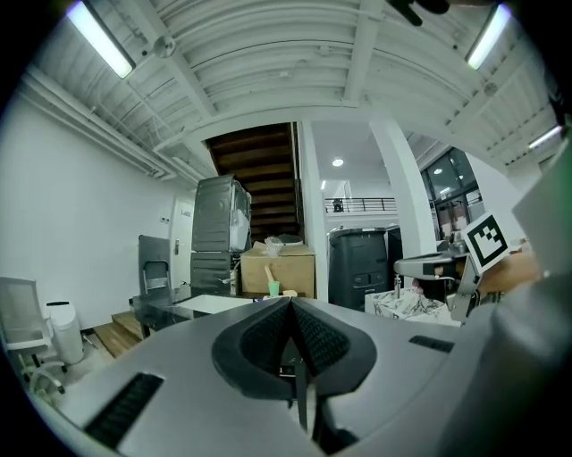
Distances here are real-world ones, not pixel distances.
A straight line from point x=199, y=173 to point x=318, y=268 would be 2.68 m long.
The estimated depth of point x=301, y=114 from the camera is 1.28 m.
From where the picture was taken, point x=187, y=206 is about 2.80 m away.
